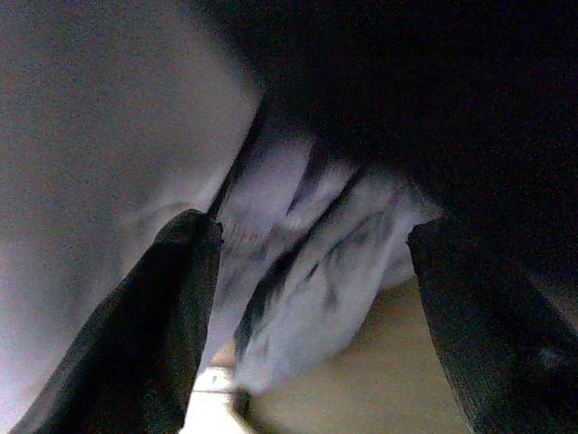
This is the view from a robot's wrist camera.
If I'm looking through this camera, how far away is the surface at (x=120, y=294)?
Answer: It's roughly 2.5 in from the lens.
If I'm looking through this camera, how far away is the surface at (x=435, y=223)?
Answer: It's roughly 3.6 in from the lens.
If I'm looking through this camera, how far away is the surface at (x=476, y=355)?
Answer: It's roughly 2.6 in from the lens.
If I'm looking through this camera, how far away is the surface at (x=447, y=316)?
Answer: It's roughly 3.1 in from the lens.
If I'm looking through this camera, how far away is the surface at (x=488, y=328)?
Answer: It's roughly 2.5 in from the lens.
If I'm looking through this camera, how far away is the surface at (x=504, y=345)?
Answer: It's roughly 2.4 in from the lens.
